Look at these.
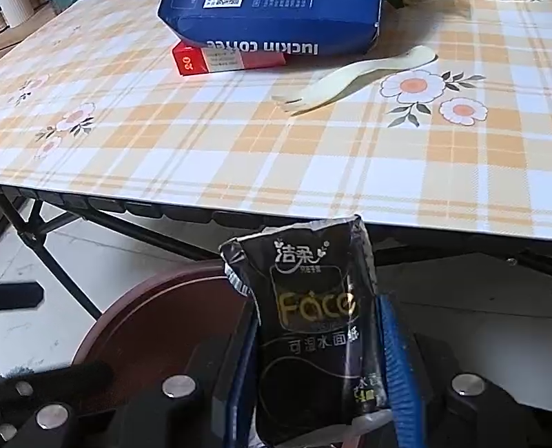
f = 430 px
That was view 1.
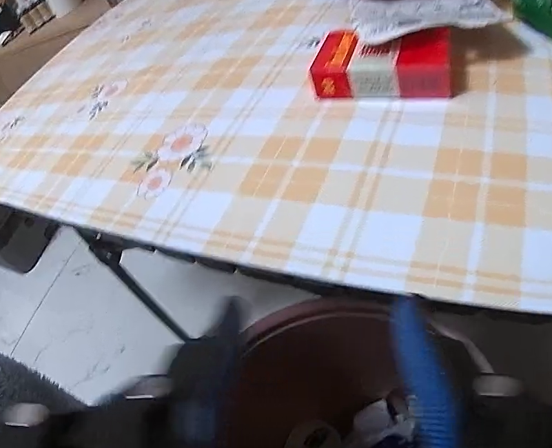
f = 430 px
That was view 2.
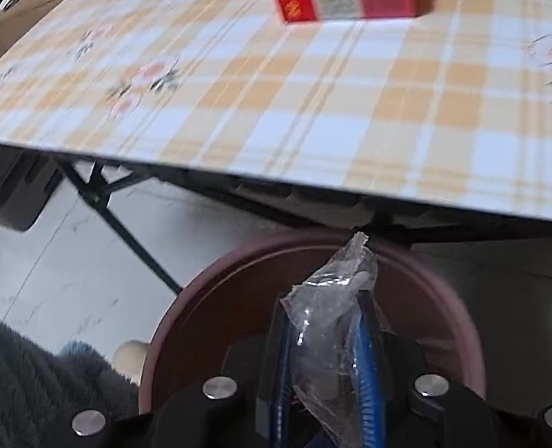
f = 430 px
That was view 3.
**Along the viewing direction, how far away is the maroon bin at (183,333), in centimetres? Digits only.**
35.6

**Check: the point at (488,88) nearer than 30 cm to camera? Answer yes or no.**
Yes.

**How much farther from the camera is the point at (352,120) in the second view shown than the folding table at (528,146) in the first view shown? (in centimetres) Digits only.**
7.1

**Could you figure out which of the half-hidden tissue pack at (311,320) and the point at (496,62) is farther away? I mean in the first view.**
point at (496,62)

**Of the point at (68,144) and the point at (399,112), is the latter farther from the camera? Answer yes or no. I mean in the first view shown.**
No.

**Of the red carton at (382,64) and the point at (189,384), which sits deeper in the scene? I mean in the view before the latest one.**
red carton at (382,64)

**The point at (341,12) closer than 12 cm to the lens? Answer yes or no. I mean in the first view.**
No.

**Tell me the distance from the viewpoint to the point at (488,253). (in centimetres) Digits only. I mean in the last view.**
63.0

